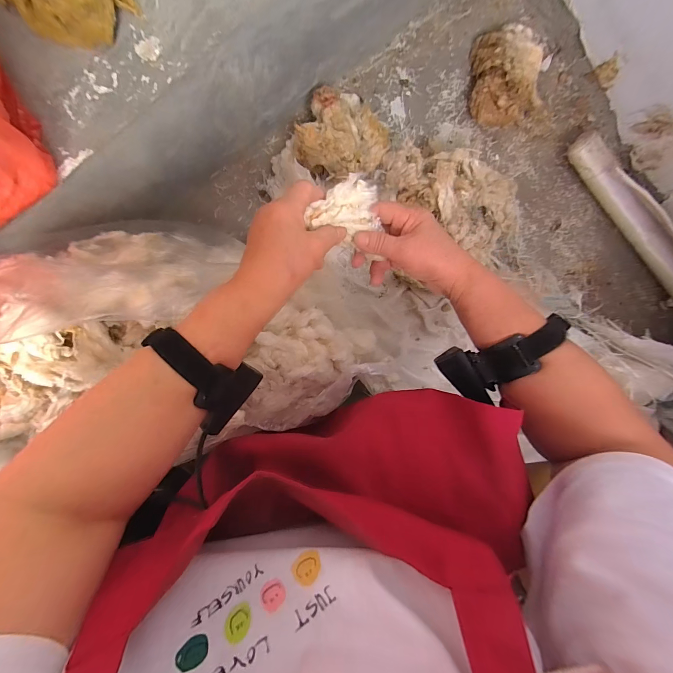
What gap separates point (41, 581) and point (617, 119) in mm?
833

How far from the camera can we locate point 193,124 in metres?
0.401

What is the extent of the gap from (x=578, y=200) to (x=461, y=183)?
0.781 ft

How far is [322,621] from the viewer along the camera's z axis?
175mm

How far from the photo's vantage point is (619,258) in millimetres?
558

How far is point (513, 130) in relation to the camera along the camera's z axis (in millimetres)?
538

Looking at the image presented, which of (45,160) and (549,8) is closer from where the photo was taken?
(45,160)

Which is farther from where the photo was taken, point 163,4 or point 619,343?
point 619,343

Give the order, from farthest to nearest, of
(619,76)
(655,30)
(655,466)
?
(619,76), (655,30), (655,466)

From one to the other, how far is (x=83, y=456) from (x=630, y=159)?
80.0 centimetres

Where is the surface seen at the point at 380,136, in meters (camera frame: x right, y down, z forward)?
(0.067, -0.304, 0.494)

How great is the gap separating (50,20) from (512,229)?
2.034 ft

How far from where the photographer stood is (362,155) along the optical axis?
19.45 inches

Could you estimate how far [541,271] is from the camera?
518mm

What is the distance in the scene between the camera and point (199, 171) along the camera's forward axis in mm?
494

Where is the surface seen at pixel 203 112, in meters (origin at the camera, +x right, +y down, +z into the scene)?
(-0.163, -0.274, 0.398)

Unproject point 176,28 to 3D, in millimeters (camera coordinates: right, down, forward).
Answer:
(-162, -313, 330)

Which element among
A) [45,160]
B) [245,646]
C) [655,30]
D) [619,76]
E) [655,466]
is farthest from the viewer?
[619,76]

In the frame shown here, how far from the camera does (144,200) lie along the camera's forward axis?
18.53 inches

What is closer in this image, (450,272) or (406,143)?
(450,272)

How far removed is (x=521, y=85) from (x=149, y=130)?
511 mm

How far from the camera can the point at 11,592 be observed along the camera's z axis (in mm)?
156

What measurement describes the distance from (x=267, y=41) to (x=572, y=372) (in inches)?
18.50
